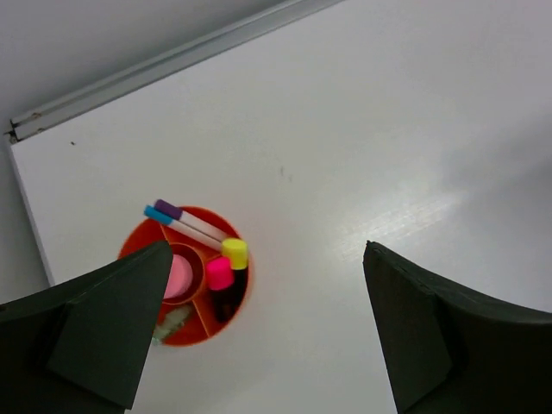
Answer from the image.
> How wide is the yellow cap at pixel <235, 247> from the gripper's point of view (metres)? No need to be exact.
approx. 0.03 m
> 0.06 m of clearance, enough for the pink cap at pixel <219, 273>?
yes
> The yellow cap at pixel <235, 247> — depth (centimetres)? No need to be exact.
approx. 34 cm
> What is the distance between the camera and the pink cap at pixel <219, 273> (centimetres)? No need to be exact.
approx. 34 cm
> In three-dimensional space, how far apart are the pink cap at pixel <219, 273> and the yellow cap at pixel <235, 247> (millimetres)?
approx. 31 mm
